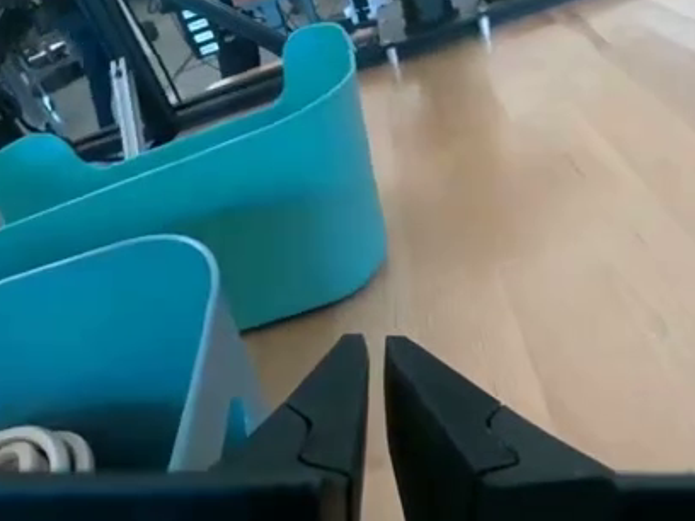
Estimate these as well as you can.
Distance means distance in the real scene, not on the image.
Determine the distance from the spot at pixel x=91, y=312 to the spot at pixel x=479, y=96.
397 millimetres

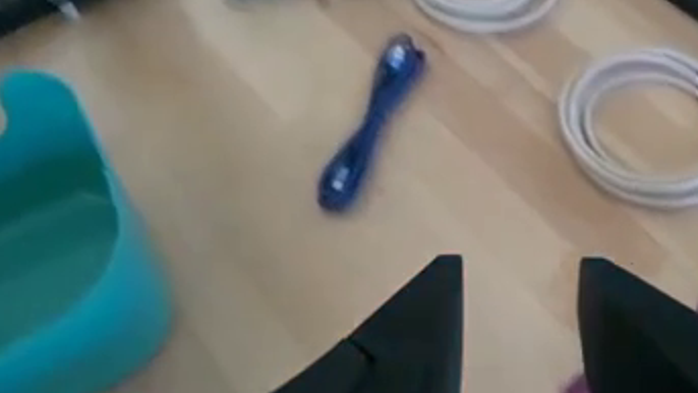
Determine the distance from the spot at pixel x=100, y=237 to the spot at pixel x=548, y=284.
324 millimetres

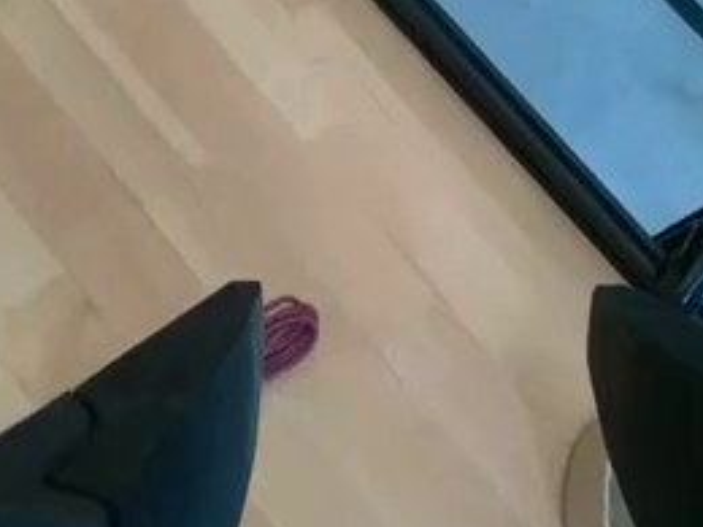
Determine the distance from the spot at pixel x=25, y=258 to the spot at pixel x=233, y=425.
351 millimetres

